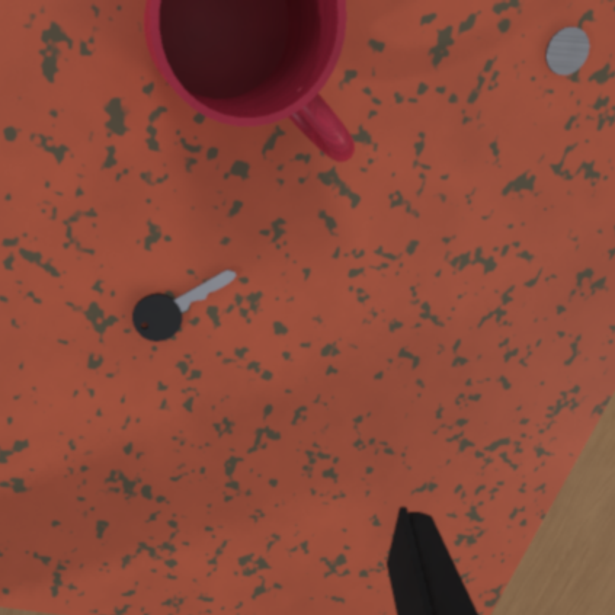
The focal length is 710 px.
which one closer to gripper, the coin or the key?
key
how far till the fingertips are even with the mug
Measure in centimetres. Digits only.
26.9
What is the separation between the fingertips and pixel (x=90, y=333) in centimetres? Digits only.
27.4
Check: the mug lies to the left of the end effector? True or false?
False.
